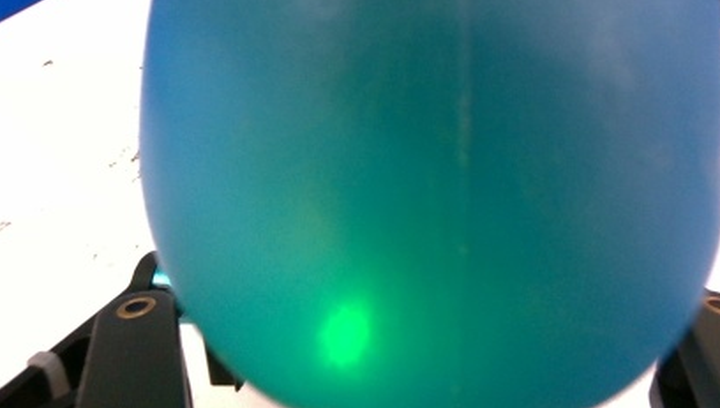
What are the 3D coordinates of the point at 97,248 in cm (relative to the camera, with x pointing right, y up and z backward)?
(-14.1, -2.4, -20.4)

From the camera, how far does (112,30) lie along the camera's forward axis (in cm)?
30.6

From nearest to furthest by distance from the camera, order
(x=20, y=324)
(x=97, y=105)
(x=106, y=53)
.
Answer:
(x=20, y=324) → (x=97, y=105) → (x=106, y=53)

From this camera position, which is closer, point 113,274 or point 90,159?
point 113,274

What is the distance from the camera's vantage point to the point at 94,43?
0.298 meters

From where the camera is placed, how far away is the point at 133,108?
25.8 centimetres

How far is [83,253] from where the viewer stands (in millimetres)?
202

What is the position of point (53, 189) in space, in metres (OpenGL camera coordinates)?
(-0.182, 0.008, -0.225)

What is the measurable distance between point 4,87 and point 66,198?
0.129 meters

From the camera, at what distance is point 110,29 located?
1.006ft

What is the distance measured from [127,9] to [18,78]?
3.96 inches

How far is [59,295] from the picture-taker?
0.624ft

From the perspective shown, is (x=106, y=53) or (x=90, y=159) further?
(x=106, y=53)

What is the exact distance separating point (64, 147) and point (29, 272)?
3.40 inches

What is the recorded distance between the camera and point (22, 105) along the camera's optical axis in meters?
0.263

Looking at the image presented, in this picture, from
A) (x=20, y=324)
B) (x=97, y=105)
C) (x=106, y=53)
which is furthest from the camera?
(x=106, y=53)

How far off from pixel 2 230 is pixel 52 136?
69mm

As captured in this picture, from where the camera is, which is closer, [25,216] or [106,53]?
[25,216]

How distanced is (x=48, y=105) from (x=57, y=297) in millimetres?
151

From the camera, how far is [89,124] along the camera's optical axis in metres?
0.252

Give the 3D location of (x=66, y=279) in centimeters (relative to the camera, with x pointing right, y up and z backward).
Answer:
(-15.1, -3.9, -19.5)

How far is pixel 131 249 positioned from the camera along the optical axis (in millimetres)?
203

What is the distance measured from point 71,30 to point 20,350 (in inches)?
10.17
